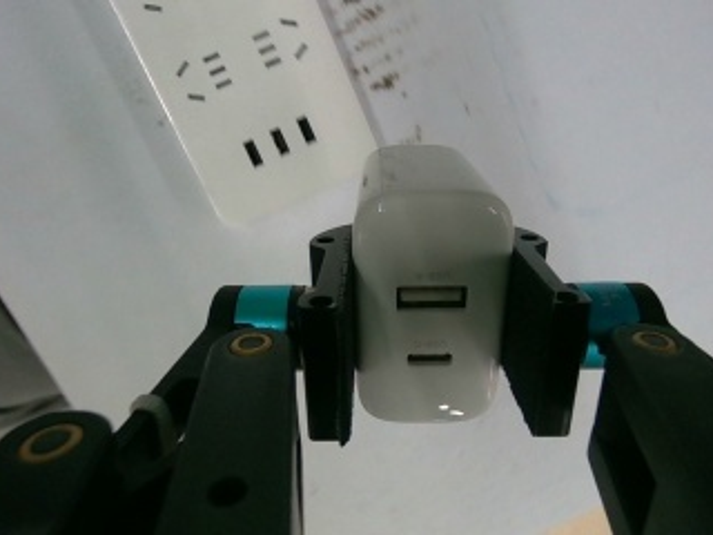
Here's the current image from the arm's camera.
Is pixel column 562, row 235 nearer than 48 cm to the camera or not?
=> Yep.
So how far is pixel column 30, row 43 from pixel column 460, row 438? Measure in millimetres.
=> 323 mm.
